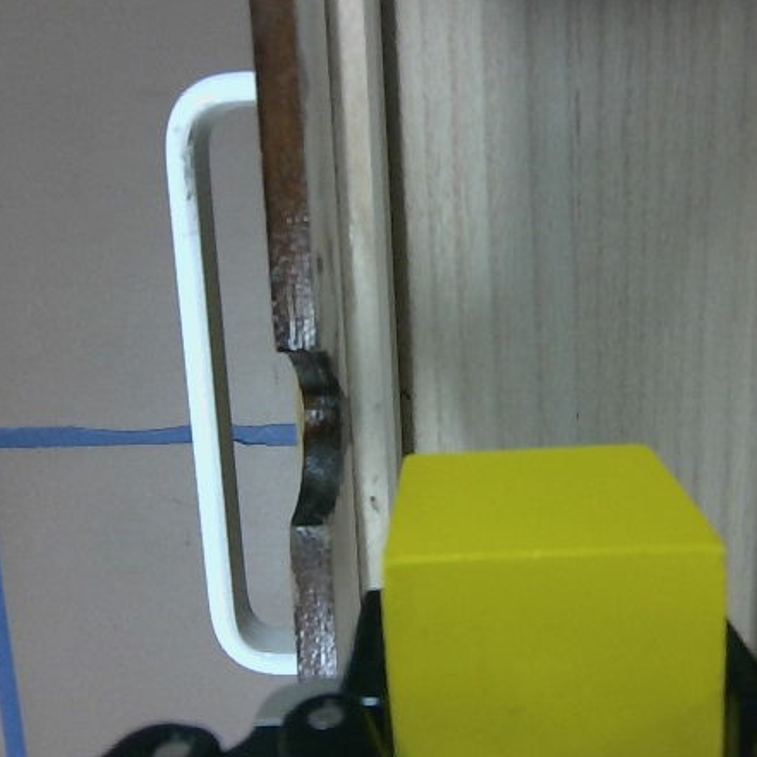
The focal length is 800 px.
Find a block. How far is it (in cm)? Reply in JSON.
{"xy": [553, 577], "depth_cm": 11.2}
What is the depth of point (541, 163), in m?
0.233
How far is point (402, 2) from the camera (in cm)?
22.4
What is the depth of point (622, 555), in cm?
11.2
